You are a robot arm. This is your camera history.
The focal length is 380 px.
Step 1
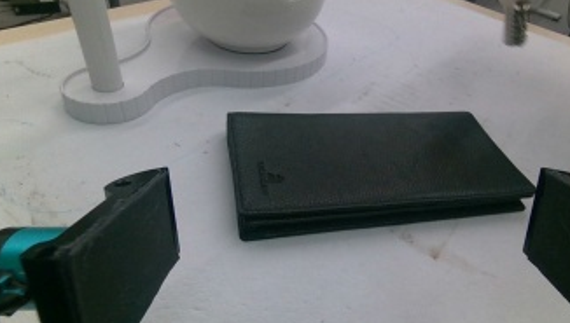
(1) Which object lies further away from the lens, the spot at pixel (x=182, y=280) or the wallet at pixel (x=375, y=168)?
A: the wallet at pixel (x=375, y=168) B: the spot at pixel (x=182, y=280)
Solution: A
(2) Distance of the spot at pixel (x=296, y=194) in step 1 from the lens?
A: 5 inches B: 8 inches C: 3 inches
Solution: B
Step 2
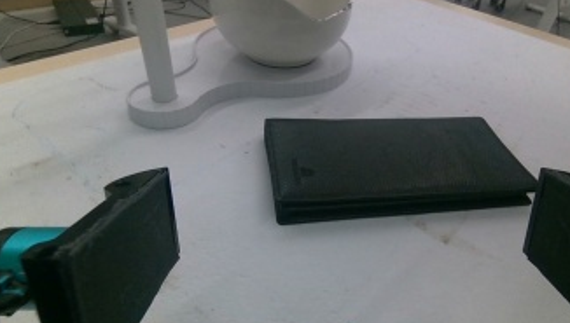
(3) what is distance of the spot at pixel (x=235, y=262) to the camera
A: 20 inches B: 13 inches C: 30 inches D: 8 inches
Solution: D
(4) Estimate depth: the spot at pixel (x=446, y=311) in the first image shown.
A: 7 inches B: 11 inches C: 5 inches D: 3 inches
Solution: A
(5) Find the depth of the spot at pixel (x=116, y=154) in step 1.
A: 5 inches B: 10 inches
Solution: B
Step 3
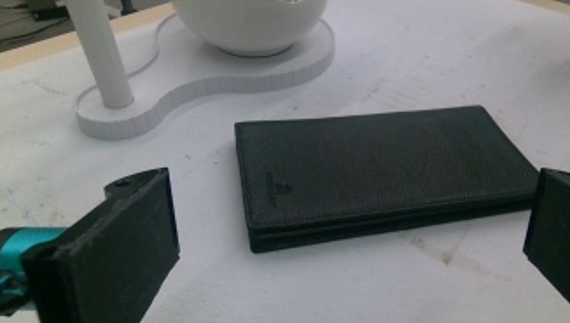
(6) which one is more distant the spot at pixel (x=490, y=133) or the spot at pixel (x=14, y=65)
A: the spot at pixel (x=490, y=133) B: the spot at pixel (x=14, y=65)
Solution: B
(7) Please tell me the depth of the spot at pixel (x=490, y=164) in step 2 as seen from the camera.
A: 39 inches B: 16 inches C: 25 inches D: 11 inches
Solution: D
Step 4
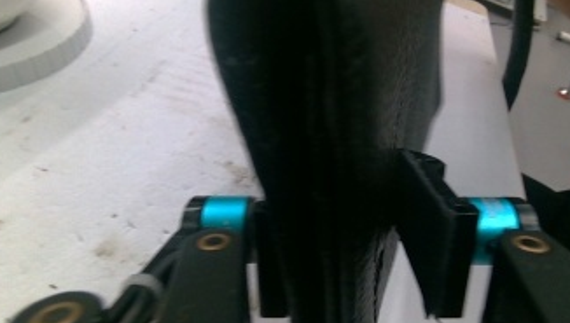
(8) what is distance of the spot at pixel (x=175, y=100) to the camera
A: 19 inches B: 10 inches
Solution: B
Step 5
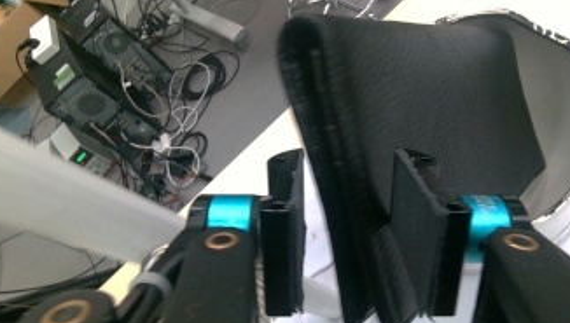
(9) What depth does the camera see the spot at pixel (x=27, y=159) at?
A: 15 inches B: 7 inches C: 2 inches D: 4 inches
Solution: D
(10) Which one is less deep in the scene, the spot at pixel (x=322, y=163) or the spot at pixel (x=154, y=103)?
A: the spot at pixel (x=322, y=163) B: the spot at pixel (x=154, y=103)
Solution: A
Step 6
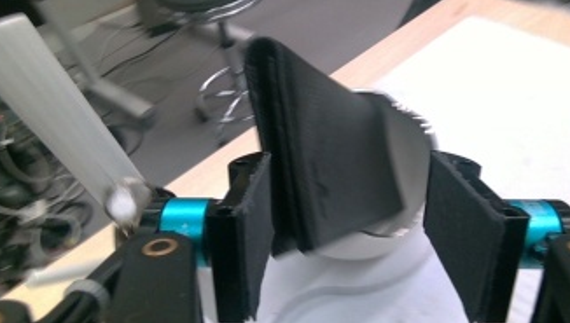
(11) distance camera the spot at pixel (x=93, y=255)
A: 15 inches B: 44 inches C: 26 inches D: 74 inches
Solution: A
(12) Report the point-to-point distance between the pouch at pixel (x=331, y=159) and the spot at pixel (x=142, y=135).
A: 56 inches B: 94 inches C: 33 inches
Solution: A
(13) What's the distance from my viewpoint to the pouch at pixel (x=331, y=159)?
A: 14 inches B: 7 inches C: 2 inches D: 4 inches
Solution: B
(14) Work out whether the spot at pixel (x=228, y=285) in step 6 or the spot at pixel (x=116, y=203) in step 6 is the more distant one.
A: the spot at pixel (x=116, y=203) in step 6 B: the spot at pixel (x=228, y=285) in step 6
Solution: A
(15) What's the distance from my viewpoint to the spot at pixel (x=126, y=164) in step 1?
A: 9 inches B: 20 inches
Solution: A
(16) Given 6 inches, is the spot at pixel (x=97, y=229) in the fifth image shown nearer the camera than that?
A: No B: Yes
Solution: B
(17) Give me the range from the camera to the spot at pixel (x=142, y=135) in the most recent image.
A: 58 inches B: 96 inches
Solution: A
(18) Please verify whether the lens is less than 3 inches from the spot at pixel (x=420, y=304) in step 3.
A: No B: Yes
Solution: A
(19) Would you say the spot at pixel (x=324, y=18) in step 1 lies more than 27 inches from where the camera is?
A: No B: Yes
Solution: A
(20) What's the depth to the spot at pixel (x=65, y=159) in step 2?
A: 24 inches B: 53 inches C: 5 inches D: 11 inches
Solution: D
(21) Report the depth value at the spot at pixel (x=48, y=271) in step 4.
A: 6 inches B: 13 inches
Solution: A
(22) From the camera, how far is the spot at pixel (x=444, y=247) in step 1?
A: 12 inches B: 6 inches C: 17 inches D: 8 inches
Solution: D
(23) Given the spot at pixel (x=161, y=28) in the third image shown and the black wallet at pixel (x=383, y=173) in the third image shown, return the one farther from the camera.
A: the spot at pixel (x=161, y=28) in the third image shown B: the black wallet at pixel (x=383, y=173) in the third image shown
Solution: A
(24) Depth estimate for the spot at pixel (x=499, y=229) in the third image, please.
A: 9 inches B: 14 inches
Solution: A
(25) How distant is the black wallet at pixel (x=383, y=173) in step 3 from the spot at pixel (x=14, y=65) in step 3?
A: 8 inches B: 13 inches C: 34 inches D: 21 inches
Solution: B
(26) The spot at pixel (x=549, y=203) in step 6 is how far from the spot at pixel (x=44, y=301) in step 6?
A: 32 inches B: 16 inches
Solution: B
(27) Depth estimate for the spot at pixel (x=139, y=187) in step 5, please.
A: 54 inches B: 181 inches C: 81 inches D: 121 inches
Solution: A
